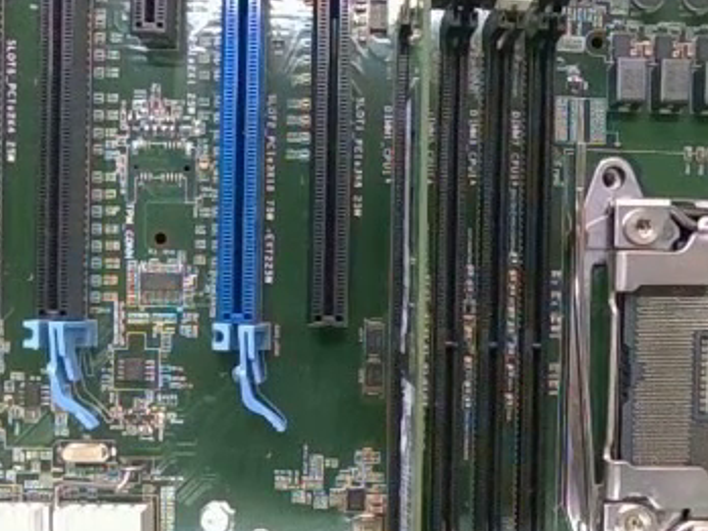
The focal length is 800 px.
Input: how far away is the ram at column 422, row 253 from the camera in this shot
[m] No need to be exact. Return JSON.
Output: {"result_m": 0.19}
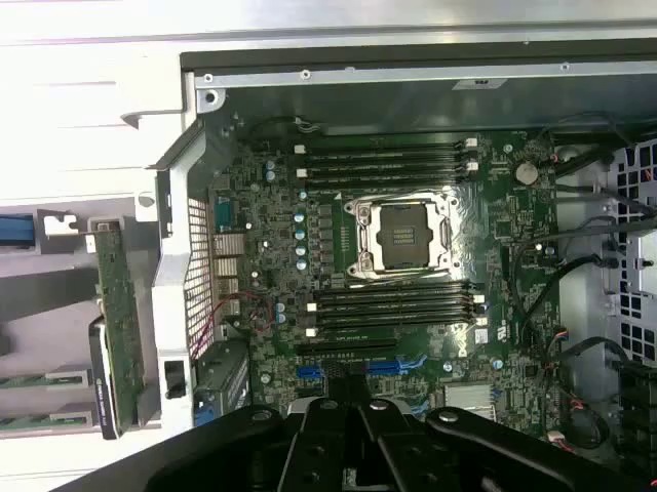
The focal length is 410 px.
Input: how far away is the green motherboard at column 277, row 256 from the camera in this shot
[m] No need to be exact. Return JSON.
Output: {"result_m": 0.36}
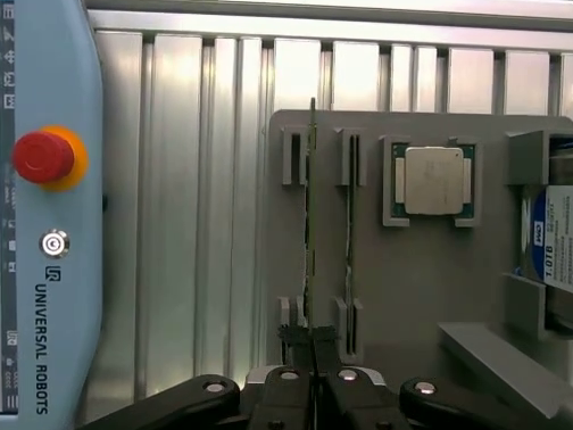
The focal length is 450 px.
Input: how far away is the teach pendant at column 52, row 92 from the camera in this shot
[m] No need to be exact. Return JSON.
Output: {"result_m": 0.25}
